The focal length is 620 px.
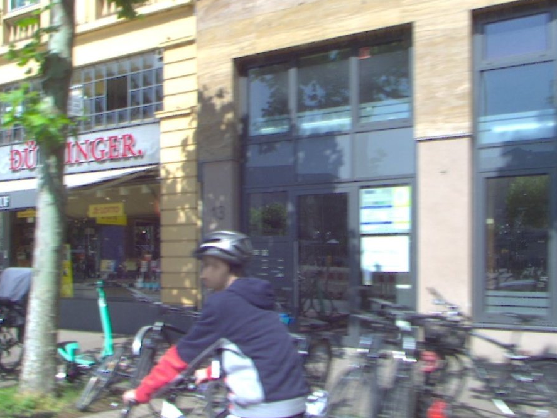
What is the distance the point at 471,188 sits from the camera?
8433 mm

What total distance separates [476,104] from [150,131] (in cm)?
589

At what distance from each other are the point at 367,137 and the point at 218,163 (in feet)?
8.50

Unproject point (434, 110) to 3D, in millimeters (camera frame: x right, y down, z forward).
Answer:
(2143, -1283, 8664)

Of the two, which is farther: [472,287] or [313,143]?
[313,143]

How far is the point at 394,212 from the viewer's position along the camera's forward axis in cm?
912

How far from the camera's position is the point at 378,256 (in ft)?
30.2

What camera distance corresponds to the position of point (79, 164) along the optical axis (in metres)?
12.4

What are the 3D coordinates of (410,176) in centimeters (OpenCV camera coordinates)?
(190, -44, 900)

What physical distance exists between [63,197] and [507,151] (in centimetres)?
569

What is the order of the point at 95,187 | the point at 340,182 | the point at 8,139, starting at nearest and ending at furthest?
the point at 340,182 < the point at 95,187 < the point at 8,139

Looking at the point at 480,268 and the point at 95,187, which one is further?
the point at 95,187

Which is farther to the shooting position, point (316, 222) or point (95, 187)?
point (316, 222)

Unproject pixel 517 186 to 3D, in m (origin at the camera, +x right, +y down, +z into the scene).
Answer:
(3.89, -0.34, 10.22)

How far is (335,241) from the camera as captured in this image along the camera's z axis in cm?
1501

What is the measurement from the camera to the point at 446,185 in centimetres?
853

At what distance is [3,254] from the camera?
13.6 meters

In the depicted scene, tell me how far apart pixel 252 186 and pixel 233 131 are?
0.94 m

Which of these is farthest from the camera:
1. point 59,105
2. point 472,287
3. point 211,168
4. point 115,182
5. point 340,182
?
point 115,182

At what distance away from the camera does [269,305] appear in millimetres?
2388

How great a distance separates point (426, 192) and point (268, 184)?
8.80ft

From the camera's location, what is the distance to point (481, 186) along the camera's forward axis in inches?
335

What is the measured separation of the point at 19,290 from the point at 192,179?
154 inches
